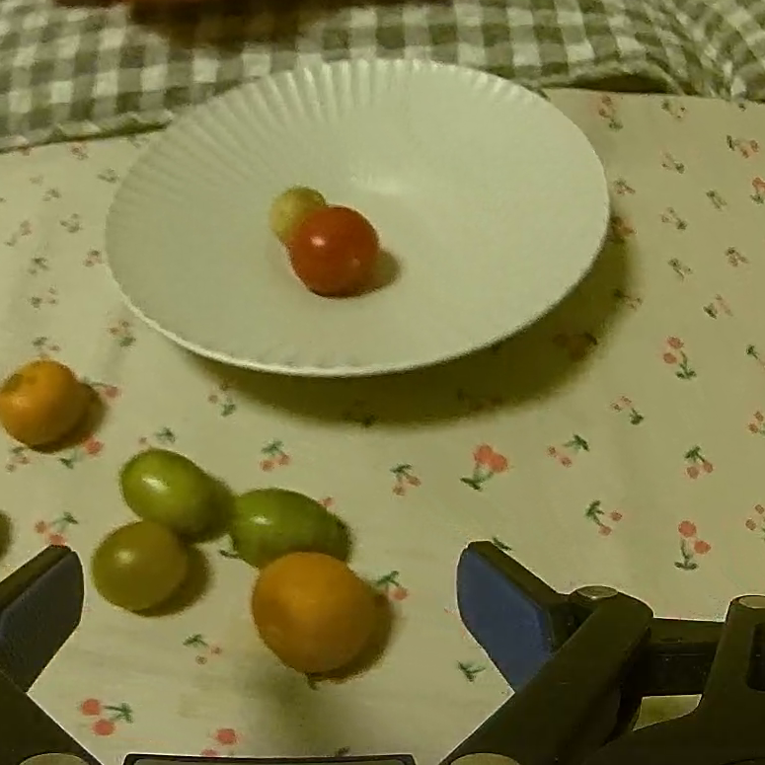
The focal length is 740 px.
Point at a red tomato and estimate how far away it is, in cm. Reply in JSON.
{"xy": [332, 249], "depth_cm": 28.9}
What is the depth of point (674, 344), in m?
0.261
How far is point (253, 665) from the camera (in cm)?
21.9
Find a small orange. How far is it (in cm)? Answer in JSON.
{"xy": [316, 609], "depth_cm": 19.8}
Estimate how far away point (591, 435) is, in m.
0.246
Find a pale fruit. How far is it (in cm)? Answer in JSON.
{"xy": [294, 211], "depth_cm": 31.5}
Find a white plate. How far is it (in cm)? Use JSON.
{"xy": [468, 160], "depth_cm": 32.9}
